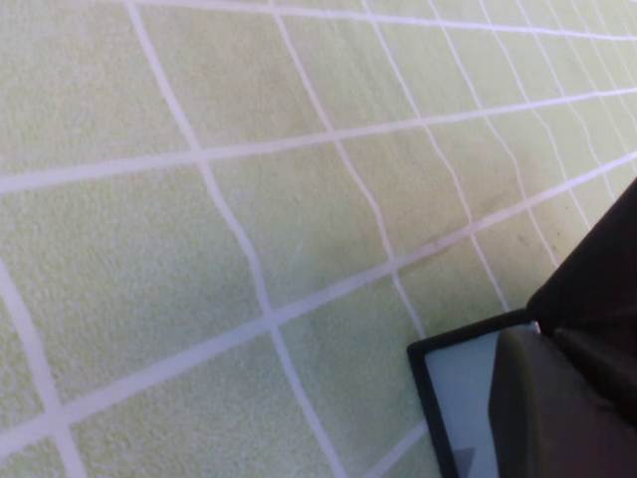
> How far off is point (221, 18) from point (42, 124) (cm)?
6
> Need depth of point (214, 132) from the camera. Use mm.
137
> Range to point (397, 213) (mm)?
171
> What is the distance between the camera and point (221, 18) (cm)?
15
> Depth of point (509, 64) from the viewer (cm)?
27
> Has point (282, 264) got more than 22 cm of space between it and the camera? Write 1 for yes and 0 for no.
0
